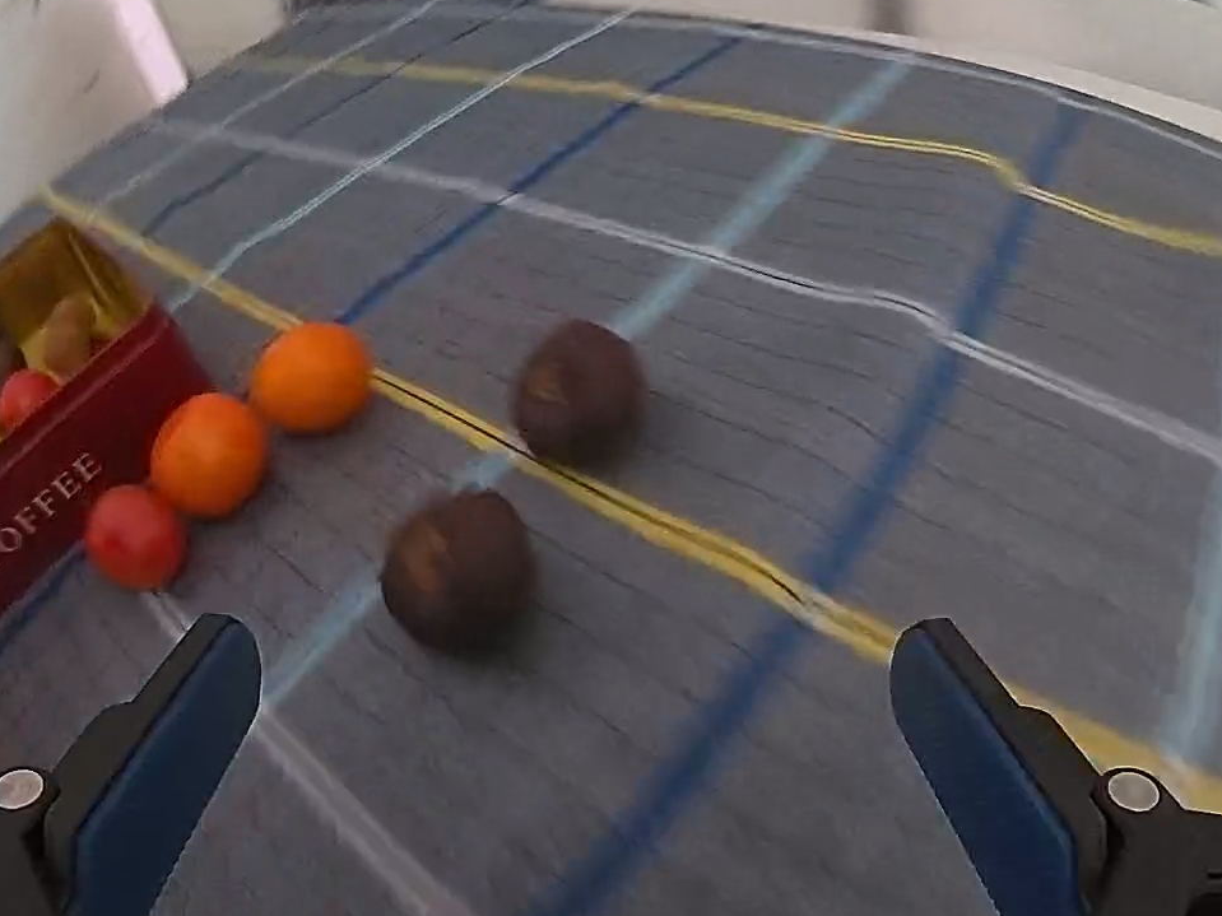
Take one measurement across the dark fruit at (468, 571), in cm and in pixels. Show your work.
Physical size ≈ 3.7 cm
Edges: (390, 611), (529, 542)
Size in pixels = sqrt((529 - 390)^2 + (611 - 542)^2) = 155 px
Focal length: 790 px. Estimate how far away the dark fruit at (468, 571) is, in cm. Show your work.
Distance from the camera = focal length * physical size / size in pixels = 790 * 3.7 / 155 = 18.9 cm
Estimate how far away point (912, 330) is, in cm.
23.5
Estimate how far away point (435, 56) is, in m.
0.51
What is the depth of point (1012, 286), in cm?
24.2
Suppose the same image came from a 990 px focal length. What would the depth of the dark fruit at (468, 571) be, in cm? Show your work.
Distance from the camera = focal length * physical size / size in pixels = 990 * 3.7 / 155 = 23.6 cm
